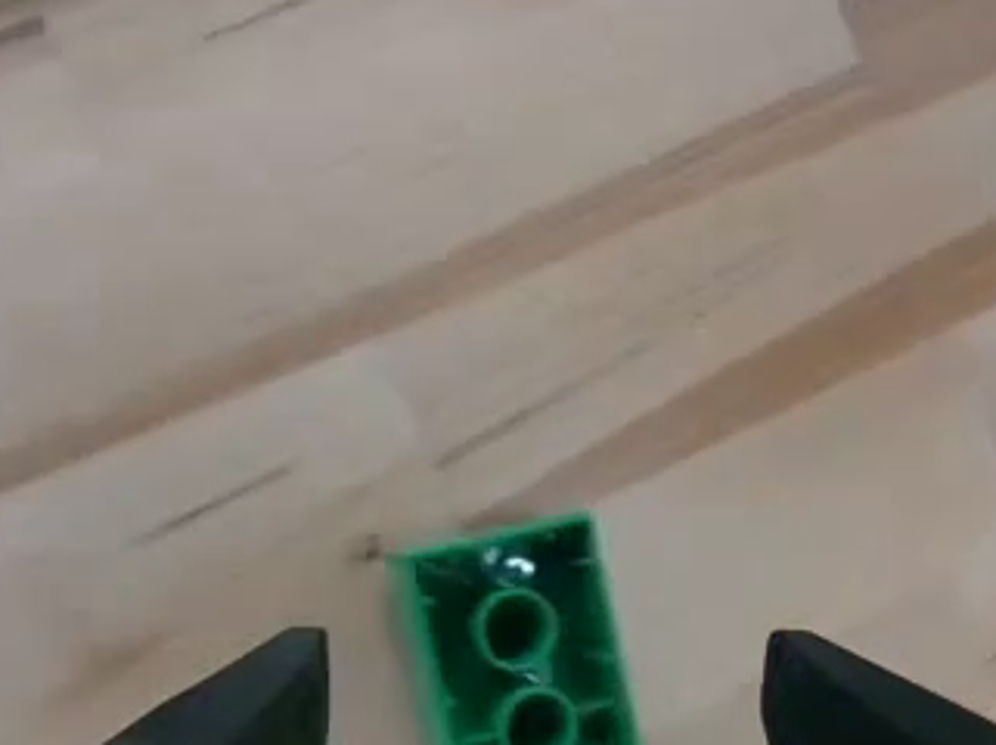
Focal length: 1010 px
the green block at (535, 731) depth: 0.164m
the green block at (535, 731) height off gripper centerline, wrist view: Down: 0.035m
